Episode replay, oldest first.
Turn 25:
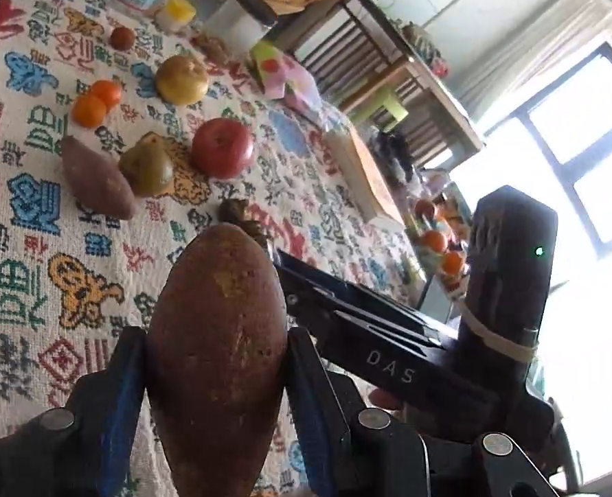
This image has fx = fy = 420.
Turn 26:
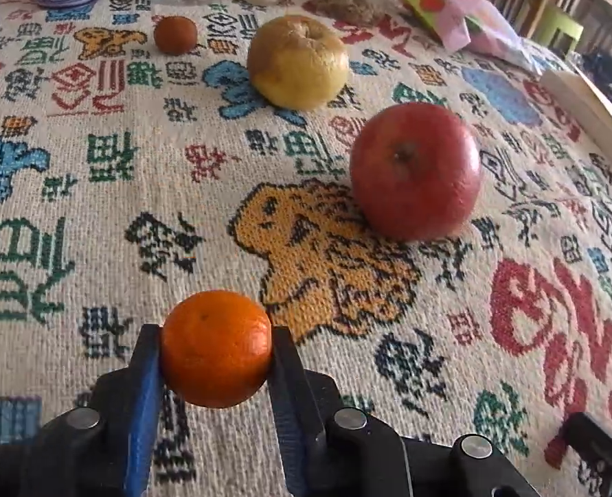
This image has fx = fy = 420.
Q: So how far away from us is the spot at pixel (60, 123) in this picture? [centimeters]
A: 20.7
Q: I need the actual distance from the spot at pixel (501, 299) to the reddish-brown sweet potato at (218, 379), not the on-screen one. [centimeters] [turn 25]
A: 13.9
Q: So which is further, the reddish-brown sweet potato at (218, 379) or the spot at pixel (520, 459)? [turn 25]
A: reddish-brown sweet potato at (218, 379)
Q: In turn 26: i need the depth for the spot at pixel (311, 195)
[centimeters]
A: 22.3
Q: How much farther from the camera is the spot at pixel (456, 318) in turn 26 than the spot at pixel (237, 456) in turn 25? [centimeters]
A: 9.9
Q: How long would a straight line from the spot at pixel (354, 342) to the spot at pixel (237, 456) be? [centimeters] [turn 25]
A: 9.1
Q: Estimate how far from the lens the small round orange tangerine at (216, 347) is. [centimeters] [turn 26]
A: 10.1
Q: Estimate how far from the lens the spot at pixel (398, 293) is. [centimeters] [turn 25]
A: 71.5
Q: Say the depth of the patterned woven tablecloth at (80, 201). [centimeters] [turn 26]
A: 18.1
